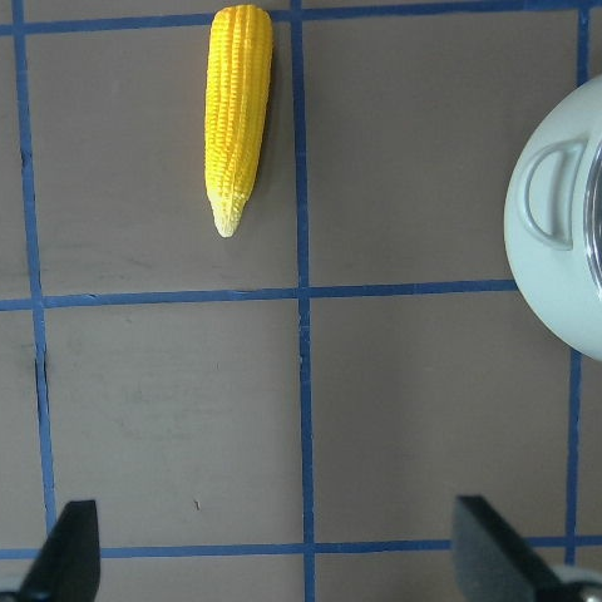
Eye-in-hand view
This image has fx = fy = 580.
Lining up the fingers on the corn at column 240, row 114 means moving them 0.1 cm left and 17.4 cm up.
The camera is separated from the corn at column 240, row 114 by 46.1 cm.
